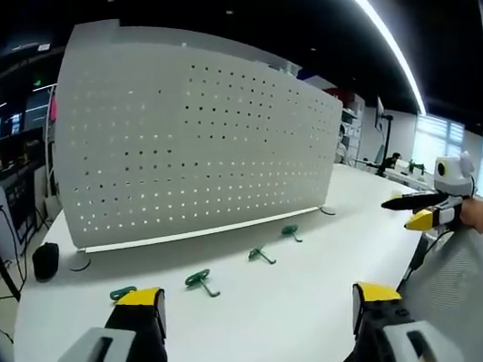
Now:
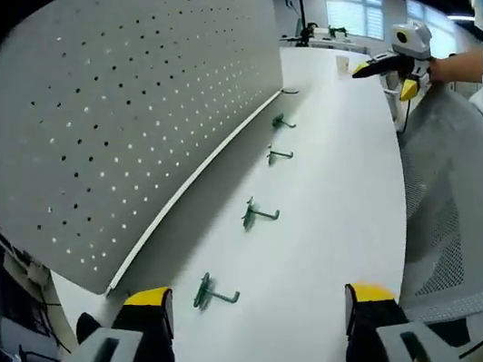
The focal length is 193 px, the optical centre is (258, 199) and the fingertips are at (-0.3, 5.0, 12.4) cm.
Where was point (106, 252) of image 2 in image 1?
[111, 227]
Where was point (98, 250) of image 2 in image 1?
[103, 222]
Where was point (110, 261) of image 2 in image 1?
[104, 235]
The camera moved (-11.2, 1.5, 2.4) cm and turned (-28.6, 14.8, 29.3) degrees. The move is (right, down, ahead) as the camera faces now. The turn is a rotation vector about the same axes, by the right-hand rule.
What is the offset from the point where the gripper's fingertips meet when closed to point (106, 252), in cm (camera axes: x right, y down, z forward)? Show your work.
Same point in image 1: (111, 227)
Lens distortion: too large to triangulate
Depth ≈ 19.5 cm
Right of the camera ≈ -20.7 cm
Down from the camera ≈ 7.2 cm
Offset = (right, down, depth) - fingertips = (-20.7, 7.2, 19.5) - (-0.3, 5.0, 12.4) = (-20.4, 2.2, 7.1) cm
Would closing now pinch that exact spot? no
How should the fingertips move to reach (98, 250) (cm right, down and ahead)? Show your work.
Same point in image 1: (103, 222)
Lens distortion: too large to triangulate
Depth ≈ 18.2 cm
Right of the camera ≈ -21.1 cm
Down from the camera ≈ 6.8 cm
Offset = (right, down, depth) - fingertips = (-21.1, 6.8, 18.2) - (-0.3, 5.0, 12.4) = (-20.8, 1.8, 5.8) cm
Would closing now pinch that exact spot? no
